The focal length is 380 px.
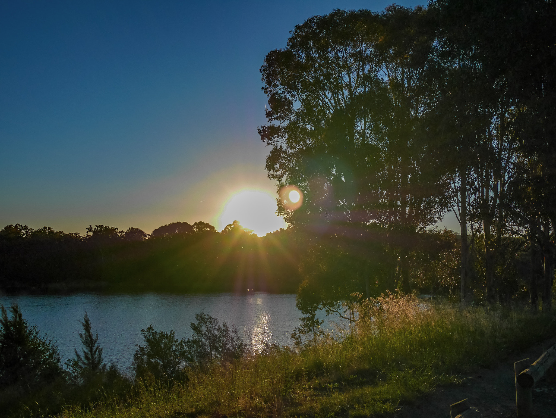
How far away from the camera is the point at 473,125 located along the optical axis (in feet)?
36.4

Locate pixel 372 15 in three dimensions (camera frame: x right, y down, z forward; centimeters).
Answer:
(392, -797, 1569)

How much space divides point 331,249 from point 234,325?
6.30 meters

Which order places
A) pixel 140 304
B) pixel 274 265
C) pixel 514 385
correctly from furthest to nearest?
pixel 274 265, pixel 140 304, pixel 514 385

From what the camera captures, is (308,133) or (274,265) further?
(274,265)

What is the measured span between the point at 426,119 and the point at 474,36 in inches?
101

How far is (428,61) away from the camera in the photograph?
12820 mm

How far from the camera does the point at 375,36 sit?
1586 centimetres

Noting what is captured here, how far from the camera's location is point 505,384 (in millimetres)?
4816

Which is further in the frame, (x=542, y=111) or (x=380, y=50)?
(x=380, y=50)

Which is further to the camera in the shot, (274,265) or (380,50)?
(274,265)

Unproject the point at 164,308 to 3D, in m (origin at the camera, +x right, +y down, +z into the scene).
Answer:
(-11.55, 10.19, 38.81)

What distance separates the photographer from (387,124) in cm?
1539

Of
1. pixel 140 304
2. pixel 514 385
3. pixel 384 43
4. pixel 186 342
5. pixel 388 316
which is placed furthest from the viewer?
pixel 140 304

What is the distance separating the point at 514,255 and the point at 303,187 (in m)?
8.34

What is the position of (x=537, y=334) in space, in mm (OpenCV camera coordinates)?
(4942, 2392, 7242)

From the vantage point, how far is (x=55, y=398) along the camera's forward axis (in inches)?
481

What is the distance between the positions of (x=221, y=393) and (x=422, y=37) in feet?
41.1

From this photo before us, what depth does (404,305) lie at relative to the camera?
308 inches

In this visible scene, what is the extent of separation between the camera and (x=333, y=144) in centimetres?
1547

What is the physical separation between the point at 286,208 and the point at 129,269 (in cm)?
6104

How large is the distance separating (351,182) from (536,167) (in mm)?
6818

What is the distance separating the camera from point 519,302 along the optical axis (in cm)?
1301
